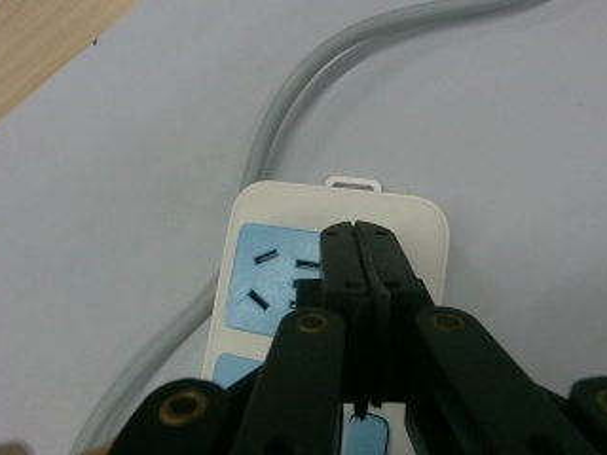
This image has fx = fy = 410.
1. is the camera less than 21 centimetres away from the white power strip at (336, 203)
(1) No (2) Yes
2
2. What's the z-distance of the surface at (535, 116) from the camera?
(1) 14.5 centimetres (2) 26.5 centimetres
1
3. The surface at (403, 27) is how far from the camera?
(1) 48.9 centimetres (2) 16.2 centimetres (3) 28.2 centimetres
2
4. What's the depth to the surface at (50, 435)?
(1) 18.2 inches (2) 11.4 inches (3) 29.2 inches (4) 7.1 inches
4
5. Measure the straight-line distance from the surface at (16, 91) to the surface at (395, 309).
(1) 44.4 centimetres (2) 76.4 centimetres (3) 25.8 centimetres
3
